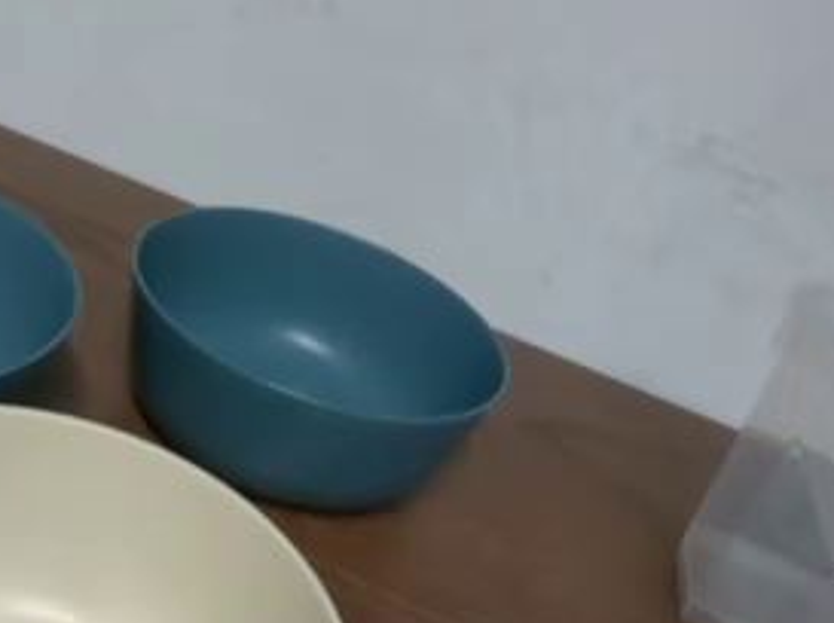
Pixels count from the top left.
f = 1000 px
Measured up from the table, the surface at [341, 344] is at 19 millimeters.
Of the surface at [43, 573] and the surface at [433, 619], the surface at [43, 573] is higher.
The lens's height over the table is 246 millimeters.
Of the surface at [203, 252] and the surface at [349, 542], the surface at [203, 252] is higher.
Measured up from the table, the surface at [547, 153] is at 111 millimeters.
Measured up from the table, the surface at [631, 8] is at 196 millimeters.
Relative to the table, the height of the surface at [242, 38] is 108 millimeters.
